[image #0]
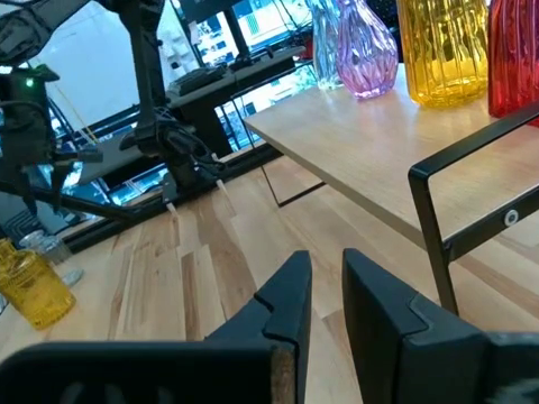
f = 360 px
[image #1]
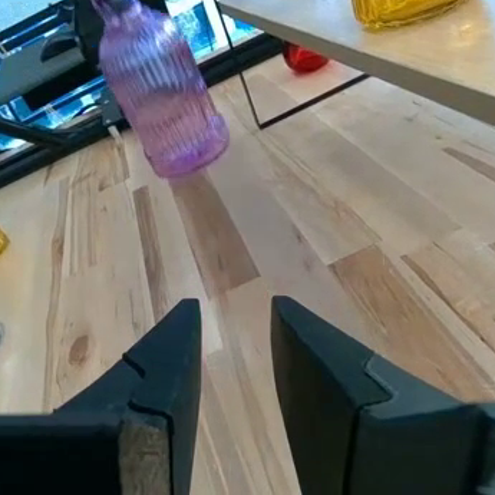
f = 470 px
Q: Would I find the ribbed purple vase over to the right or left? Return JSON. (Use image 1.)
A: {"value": "left"}
